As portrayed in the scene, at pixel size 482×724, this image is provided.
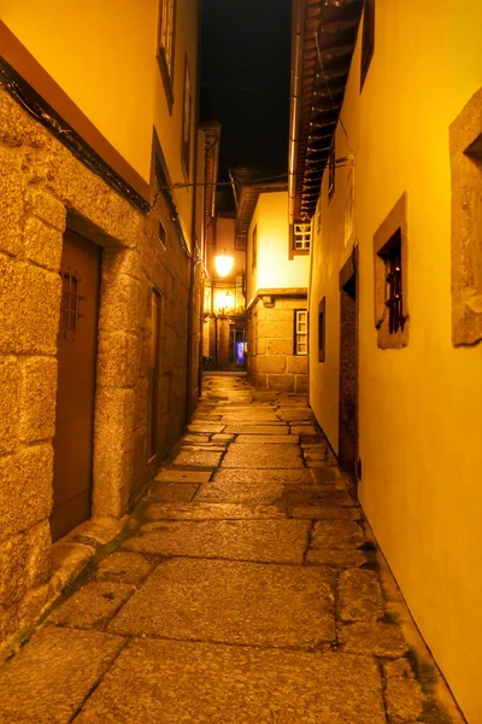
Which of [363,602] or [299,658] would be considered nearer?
[299,658]

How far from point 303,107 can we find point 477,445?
5.55 metres

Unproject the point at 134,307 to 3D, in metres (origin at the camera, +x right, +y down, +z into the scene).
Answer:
(-0.88, -0.45, 4.04)

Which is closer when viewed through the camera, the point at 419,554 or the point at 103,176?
the point at 419,554

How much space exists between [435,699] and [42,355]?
7.82 ft

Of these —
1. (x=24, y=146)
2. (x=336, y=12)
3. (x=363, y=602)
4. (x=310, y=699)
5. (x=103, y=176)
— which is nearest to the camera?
(x=310, y=699)

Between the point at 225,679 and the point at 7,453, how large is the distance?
1400 mm

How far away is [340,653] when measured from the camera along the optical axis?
2.31 m

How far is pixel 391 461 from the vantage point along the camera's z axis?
3234 millimetres

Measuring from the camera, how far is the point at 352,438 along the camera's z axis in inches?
226

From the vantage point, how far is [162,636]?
2.44 metres

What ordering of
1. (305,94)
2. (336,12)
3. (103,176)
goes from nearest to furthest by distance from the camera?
(103,176)
(336,12)
(305,94)

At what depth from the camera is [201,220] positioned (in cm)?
1129

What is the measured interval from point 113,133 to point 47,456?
2.37 meters

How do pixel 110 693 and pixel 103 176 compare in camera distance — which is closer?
pixel 110 693

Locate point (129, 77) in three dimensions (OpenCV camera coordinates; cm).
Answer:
(-88, -225, 389)

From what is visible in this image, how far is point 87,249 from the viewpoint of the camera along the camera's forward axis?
363 cm

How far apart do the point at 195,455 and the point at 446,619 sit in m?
4.84

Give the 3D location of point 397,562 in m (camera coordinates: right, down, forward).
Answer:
(0.95, 1.22, 2.98)

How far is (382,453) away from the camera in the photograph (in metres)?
3.51

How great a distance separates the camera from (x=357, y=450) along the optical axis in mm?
4645

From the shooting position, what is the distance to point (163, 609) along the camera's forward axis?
2.70 meters

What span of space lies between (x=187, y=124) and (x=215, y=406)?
19.6 feet
